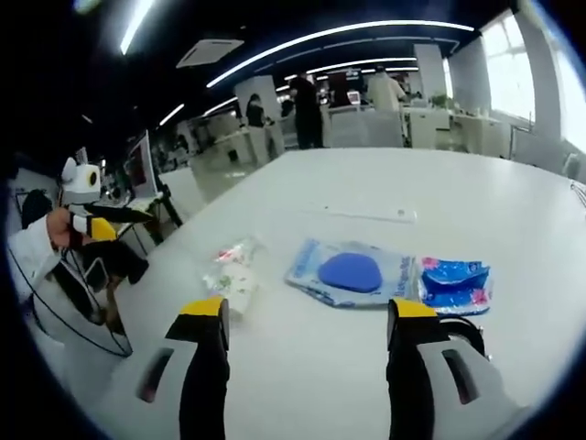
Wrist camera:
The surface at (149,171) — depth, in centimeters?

Roughly 51.8 centimeters

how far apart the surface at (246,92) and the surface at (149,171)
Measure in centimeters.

Roughly 517.8 centimeters

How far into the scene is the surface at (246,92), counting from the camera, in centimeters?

Roughly 444.4 centimeters

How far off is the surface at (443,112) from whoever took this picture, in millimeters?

Roughly 2106 millimeters

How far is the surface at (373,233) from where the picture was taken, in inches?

Roughly 15.5 inches

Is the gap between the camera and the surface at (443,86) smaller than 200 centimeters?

Nope

